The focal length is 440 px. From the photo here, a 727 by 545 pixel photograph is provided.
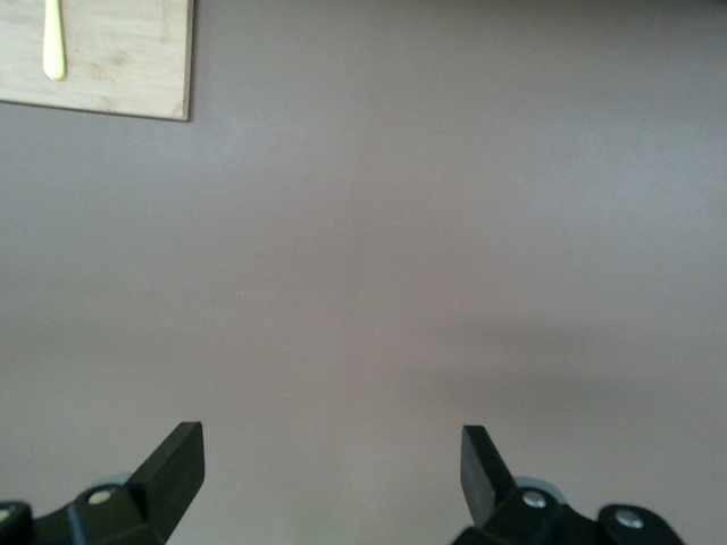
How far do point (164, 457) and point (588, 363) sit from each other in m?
0.620

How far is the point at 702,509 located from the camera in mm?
650

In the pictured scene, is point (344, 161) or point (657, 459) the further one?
point (657, 459)

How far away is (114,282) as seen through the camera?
1.995 ft

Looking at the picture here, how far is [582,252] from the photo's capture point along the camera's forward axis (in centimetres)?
59.3

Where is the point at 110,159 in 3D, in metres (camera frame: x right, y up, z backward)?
(-0.341, 0.153, -0.582)

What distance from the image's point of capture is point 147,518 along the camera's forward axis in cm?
11.7

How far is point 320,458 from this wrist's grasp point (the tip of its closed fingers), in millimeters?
530

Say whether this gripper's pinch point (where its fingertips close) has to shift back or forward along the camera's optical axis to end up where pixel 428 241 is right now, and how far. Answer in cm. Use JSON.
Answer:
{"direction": "forward", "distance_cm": 43.0}

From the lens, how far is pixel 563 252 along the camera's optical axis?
1.947ft

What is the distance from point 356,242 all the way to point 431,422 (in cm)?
28.2

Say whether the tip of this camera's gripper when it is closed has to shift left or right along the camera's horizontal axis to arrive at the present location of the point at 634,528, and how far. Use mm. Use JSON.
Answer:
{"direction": "right", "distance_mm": 68}

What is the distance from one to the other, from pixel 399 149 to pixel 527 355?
33.6cm

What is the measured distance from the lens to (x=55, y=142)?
57.9 cm

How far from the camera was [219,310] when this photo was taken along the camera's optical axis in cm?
61.3

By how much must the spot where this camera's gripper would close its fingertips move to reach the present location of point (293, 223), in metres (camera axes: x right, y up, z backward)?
(-0.087, 0.129, -0.428)

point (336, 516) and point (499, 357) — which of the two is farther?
point (336, 516)

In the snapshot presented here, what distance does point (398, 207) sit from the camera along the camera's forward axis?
587mm

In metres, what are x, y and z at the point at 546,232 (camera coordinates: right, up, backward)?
(0.243, 0.057, -0.589)

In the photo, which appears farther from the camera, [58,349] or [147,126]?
[58,349]

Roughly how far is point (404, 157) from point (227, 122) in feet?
0.775

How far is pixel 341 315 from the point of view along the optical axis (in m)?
0.611

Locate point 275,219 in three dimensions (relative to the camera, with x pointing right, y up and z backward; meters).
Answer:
(-0.122, 0.073, -0.591)

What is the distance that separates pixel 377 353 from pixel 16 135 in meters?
0.565

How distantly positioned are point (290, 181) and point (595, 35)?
43.0 cm
